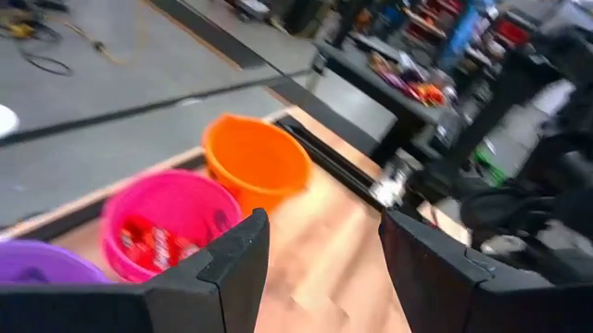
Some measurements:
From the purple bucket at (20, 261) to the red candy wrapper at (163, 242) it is 14.9 centimeters.
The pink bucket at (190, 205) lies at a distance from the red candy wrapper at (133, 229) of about 7.4 centimeters.
